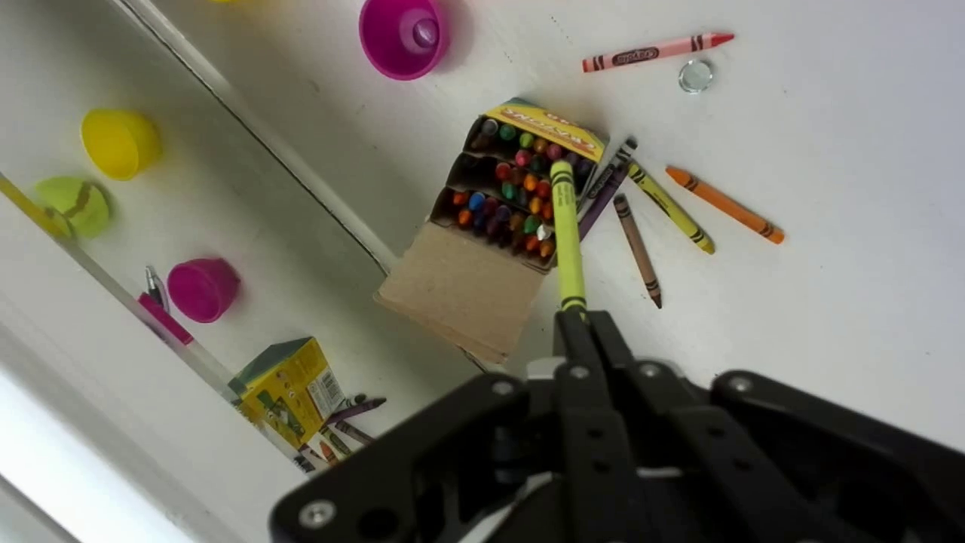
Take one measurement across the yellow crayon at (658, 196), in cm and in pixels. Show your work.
True size ≈ 8.6 cm
Edges: (629, 166), (713, 252)
Size in the image = √((713 − 629)² + (252 − 166)²) = 120 px
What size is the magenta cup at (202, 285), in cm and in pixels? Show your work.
True size ≈ 6.1 cm
Edges: (179, 309), (226, 262)
Size in the image = √((226 − 179)² + (309 − 262)²) = 66 px
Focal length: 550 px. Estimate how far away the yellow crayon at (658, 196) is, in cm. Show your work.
Distance from the camera = focal length × true size ÷ size in the image = 550 × 8.6 ÷ 120 = 39.4 cm
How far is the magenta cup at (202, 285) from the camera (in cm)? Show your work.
Distance from the camera = focal length × true size ÷ size in the image = 550 × 6.1 ÷ 66 = 50.8 cm
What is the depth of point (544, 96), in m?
0.384
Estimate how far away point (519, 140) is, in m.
0.315
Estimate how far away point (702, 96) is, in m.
0.359
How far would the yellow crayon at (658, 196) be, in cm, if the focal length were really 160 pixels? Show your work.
Distance from the camera = focal length × true size ÷ size in the image = 160 × 8.6 ÷ 120 = 11.5 cm
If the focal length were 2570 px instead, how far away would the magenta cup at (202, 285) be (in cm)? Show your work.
Distance from the camera = focal length × true size ÷ size in the image = 2570 × 6.1 ÷ 66 = 237.5 cm
